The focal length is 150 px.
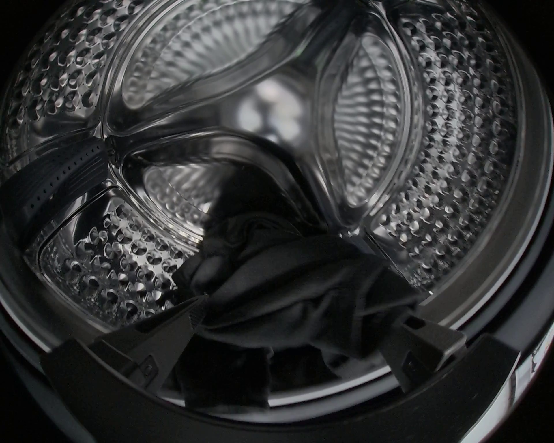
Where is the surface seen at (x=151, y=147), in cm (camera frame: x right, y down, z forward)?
(-16.7, -9.8, 15.0)

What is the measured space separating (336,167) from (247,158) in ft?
0.396

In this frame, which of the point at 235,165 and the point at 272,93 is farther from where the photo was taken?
the point at 235,165

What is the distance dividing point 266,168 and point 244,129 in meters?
0.053

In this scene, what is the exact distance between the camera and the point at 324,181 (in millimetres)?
201

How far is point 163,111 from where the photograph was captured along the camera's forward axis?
5.00 inches

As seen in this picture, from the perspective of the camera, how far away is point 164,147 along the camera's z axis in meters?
0.152

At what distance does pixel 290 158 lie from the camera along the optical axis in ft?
0.576

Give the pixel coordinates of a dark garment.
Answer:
[288,277]

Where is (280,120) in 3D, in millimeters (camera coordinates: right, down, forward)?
(4, -111, 146)

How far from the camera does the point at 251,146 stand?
0.163 metres

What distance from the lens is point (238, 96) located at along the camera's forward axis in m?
0.123

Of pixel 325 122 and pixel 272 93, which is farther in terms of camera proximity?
pixel 325 122

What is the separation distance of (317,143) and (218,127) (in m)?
0.117

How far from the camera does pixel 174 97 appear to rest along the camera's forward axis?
0.392ft

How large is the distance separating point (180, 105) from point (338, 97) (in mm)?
183

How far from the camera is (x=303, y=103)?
136 millimetres
